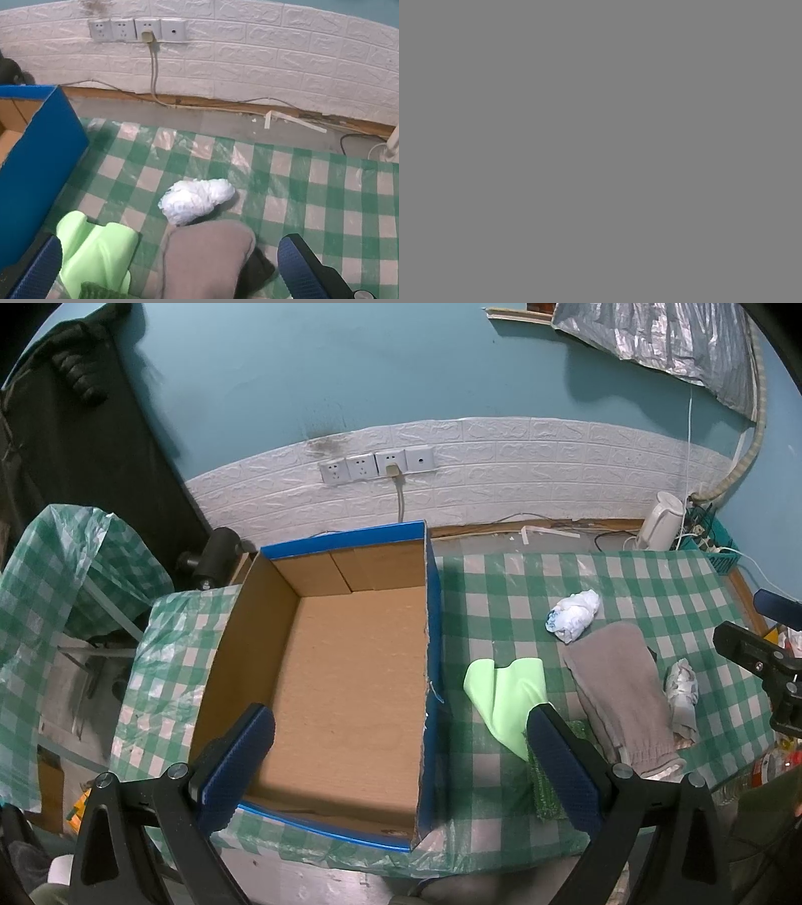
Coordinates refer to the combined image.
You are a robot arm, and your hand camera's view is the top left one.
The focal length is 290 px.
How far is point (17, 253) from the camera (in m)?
0.310
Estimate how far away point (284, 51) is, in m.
0.784
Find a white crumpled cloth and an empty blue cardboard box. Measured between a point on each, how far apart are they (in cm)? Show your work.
White crumpled cloth: pixel (196, 200), depth ~ 33.9 cm
Empty blue cardboard box: pixel (32, 155), depth ~ 31.7 cm
Gap across the image ~ 20.2 cm
Depth gap = 33.9 - 31.7 = 2.2 cm
Straight-line distance = sqrt(gap across the image**2 + depth gap**2) = sqrt(20.2**2 + 2.2**2) = 20.3 cm
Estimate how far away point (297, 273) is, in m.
0.090
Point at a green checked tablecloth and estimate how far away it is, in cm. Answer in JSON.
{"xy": [344, 211], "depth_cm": 34.7}
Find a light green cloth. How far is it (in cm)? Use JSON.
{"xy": [99, 252], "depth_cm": 31.8}
